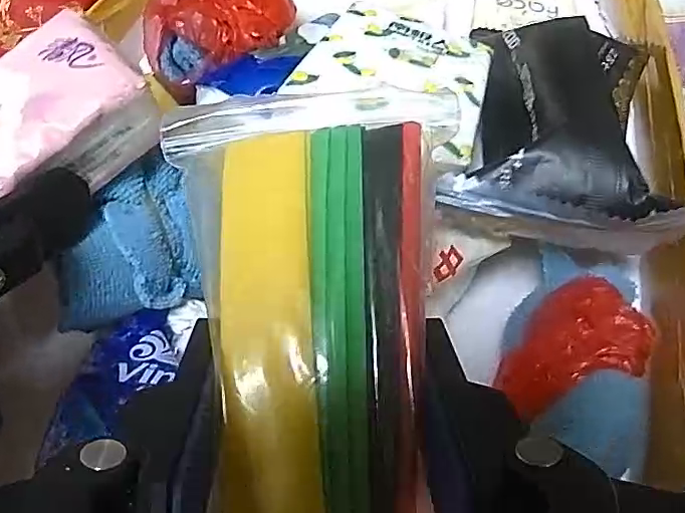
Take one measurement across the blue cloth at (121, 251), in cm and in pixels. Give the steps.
Physical span ≈ 3.5 cm
Opposite edges: (108, 184), (133, 313)
Apparent span = √((133 - 108)² + (313 - 184)²) = 131 px
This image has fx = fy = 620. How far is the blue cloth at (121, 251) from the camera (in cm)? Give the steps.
Distance = focal length · physical span / apparent span = 620 · 3.5 / 131 = 16.6 cm
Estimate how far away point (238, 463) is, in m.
0.10
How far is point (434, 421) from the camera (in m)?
0.09
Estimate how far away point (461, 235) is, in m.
0.15
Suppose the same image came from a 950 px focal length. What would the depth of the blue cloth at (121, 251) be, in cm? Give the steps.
Distance = focal length · physical span / apparent span = 950 · 3.5 / 131 = 25.4 cm
